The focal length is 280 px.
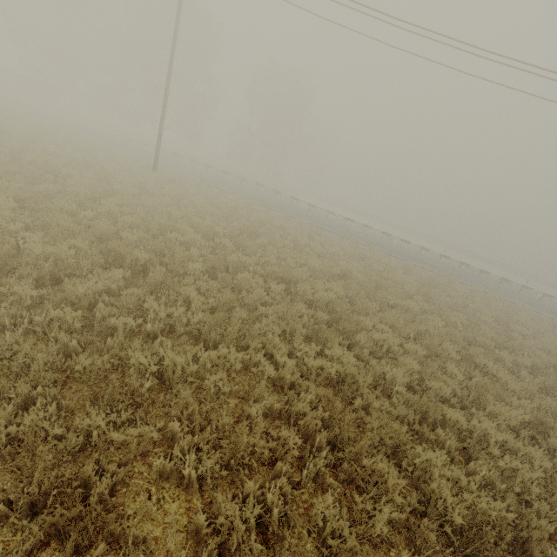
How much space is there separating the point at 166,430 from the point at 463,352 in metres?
8.50

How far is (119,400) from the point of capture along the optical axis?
3.62 m

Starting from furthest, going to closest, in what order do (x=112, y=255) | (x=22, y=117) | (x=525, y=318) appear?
1. (x=22, y=117)
2. (x=525, y=318)
3. (x=112, y=255)

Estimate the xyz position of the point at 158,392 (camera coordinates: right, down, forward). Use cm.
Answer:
(-177, 169, 412)

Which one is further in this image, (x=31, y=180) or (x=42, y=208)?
(x=31, y=180)

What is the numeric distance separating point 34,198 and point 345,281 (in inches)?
411

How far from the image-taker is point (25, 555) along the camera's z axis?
2.18m

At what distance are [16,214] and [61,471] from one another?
7408 mm

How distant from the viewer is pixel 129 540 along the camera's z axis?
241cm

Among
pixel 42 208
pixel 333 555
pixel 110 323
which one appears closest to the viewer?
pixel 333 555

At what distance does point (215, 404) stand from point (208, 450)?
74cm

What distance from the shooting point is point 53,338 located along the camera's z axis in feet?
13.5

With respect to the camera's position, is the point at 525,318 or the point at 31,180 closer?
the point at 31,180

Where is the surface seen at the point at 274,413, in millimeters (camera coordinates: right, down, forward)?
(-62, 2141, 4406)

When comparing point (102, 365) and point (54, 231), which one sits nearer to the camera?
point (102, 365)

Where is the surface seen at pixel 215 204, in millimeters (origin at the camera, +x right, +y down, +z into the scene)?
(-3547, -4183, 15656)

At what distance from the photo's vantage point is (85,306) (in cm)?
510

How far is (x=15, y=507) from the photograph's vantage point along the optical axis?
2379mm

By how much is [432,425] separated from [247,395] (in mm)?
3843

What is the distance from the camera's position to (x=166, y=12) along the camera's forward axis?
106 feet

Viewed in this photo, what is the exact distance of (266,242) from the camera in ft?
39.2
